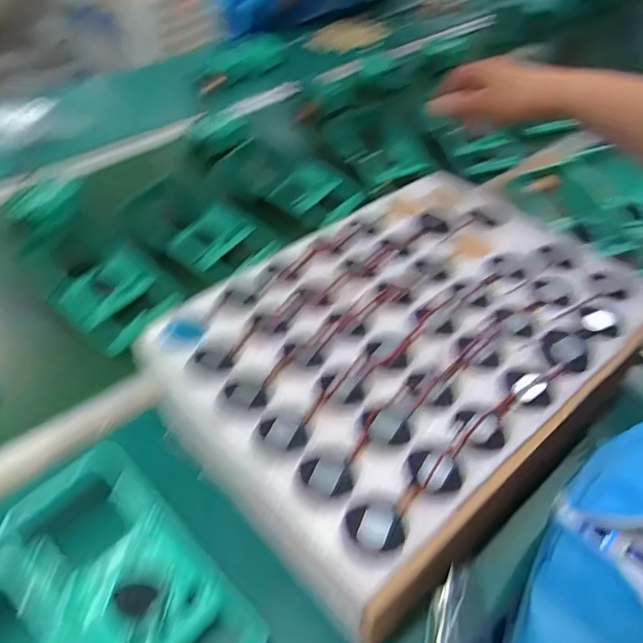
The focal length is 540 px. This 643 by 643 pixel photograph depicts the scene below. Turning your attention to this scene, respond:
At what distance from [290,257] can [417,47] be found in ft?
3.193

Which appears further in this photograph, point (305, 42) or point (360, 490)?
point (305, 42)

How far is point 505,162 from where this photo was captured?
0.777 meters

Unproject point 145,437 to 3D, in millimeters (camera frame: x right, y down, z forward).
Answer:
(-152, 100, 474)

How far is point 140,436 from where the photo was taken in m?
0.474

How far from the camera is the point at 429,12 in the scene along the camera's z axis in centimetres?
146.0

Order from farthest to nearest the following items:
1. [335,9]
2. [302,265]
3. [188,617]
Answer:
1. [335,9]
2. [302,265]
3. [188,617]

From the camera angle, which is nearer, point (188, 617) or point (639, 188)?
point (188, 617)

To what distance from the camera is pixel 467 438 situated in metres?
0.326

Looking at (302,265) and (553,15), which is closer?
(302,265)

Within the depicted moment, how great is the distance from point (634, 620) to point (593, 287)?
0.838ft

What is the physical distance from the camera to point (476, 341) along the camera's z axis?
382 mm

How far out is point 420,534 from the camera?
0.952ft

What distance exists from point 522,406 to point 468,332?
0.069 m

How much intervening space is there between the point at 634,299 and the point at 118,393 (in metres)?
0.442

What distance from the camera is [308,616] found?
1.240ft

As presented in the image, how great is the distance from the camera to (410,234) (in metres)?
0.471

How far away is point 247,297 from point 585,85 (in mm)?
352

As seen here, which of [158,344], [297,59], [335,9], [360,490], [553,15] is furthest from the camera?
[335,9]

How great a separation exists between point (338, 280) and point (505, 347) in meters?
0.136

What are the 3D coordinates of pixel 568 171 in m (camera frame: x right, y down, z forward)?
(0.305, -0.185, 0.655)

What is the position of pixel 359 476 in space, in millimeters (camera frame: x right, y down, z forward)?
(22, 89, 311)

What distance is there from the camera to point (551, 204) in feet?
2.107
